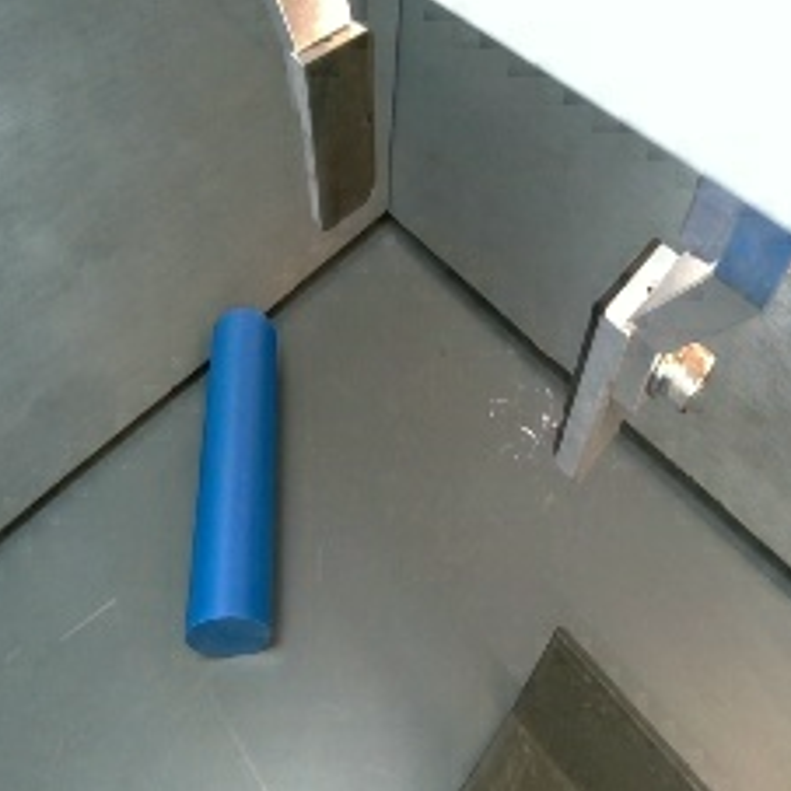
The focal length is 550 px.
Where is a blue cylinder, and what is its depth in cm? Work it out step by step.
Location: (232, 579)
Opposite edges: (201, 482), (275, 484)
Size in pixels = sqrt((275 - 201)^2 + (484 - 482)^2) = 74 px
Physical size ≈ 3.7 cm
Distance = focal length * physical size / size in pixels = 550 * 3.7 / 74 = 27.5 cm
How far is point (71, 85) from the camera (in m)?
0.312
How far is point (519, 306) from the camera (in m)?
0.371
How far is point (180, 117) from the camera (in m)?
0.343
